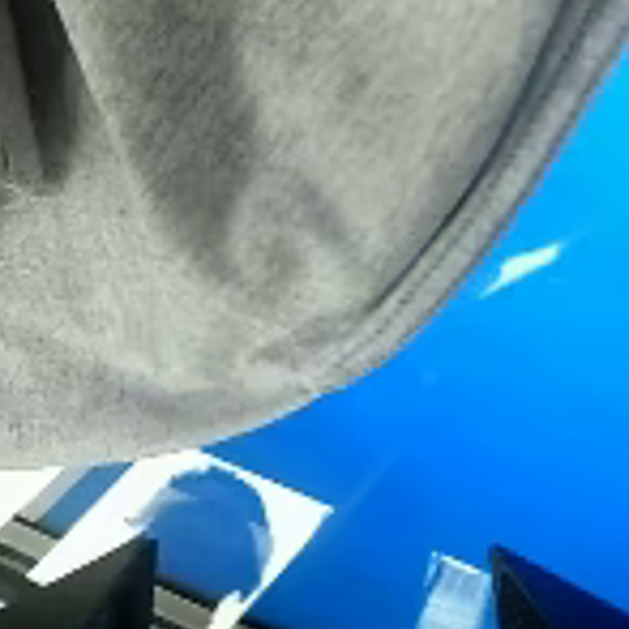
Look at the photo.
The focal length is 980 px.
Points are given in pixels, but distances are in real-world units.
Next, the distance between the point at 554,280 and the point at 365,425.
Just about 2.7 inches.
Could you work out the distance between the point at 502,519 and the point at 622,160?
That's roughly 4.3 inches.
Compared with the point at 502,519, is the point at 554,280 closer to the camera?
Yes
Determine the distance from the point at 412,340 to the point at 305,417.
I'd say 1.7 inches.
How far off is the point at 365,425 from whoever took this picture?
Its depth is about 10.9 inches.
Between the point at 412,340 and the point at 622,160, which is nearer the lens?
The point at 622,160 is the nearer one.
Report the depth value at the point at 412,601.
11.9 inches.
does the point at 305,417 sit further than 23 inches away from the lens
No
